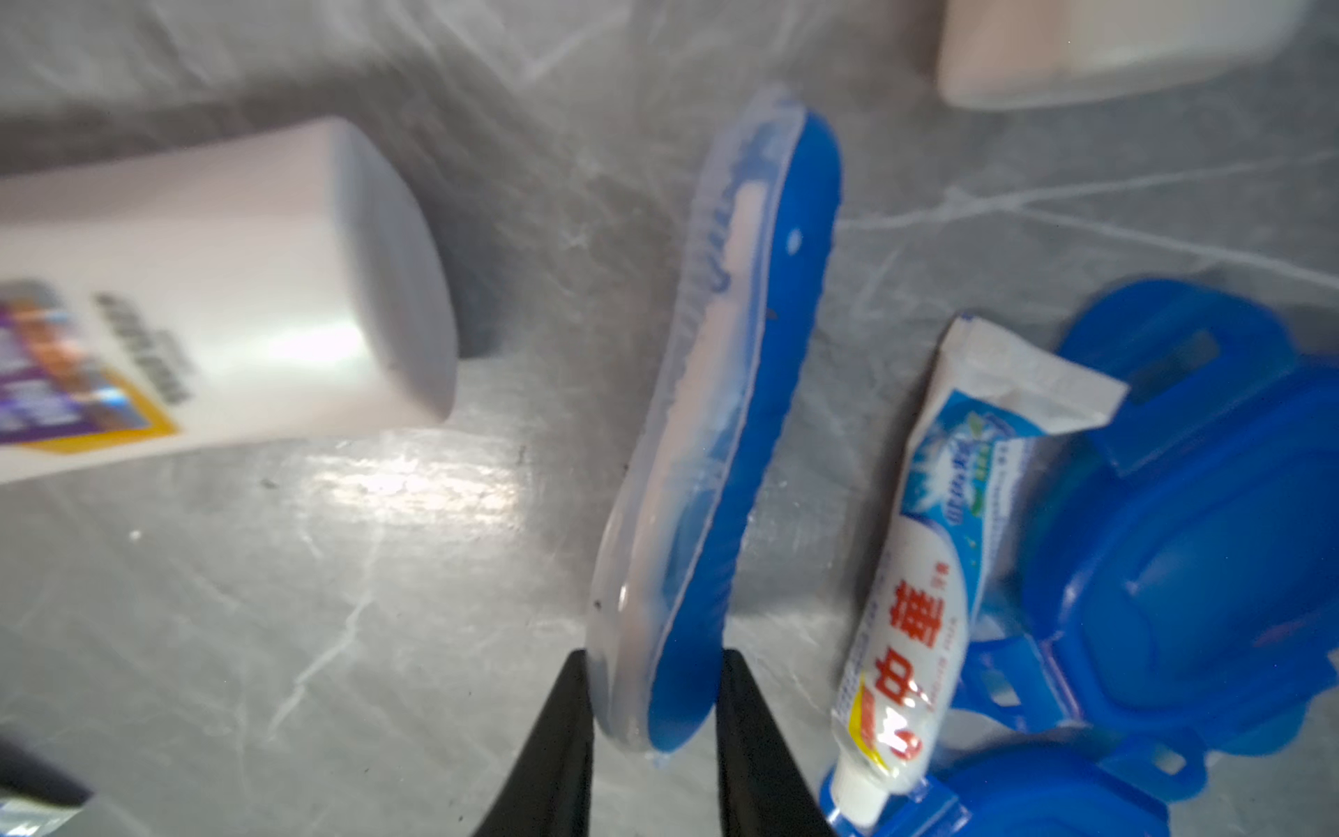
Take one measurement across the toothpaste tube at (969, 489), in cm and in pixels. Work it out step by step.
Physical span ≈ 8.7 cm
Opposite edges: (838, 739), (1043, 351)
Span in the image = √((1043 - 838)² + (739 - 351)²) = 439 px
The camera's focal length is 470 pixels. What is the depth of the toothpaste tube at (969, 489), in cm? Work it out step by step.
Depth = focal length × physical span / span in the image = 470 × 8.7 / 439 = 9.3 cm
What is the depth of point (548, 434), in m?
0.091
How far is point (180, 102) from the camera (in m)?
0.071
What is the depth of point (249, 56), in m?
0.069
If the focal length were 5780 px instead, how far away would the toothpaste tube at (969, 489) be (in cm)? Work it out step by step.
Depth = focal length × physical span / span in the image = 5780 × 8.7 / 439 = 114.5 cm
